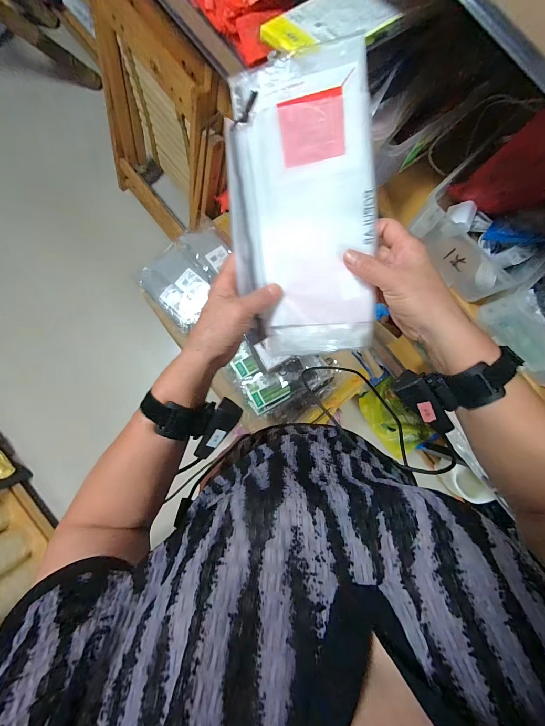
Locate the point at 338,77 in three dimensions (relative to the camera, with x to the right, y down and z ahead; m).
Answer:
(0.055, -0.237, 0.247)

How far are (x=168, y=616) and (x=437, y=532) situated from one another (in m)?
0.166

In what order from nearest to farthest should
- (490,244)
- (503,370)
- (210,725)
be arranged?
(210,725) < (503,370) < (490,244)

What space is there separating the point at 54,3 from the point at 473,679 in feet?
8.244

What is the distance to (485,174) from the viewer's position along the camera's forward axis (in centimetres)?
47.5

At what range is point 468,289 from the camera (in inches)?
21.32

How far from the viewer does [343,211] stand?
0.965 ft

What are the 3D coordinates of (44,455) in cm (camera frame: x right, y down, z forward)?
(-109.0, 44.1, 142.6)

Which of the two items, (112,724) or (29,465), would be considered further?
(29,465)

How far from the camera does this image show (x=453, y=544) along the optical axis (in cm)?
18.1

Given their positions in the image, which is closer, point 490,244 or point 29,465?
point 490,244

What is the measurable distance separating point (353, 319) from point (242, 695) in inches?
11.26

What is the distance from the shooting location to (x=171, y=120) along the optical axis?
1.044 meters

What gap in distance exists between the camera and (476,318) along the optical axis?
0.536 metres

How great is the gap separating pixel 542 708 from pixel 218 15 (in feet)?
2.921

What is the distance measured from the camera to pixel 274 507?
204 millimetres

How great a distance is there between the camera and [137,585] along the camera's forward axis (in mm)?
187

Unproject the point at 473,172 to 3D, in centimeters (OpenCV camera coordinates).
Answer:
(32.6, -30.9, 48.3)

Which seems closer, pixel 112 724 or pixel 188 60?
pixel 112 724

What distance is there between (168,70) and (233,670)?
3.708 feet

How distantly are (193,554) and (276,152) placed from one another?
33.5cm

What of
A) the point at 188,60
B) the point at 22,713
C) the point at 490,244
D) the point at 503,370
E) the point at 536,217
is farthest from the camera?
the point at 188,60

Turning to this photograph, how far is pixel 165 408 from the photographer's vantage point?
0.299 m
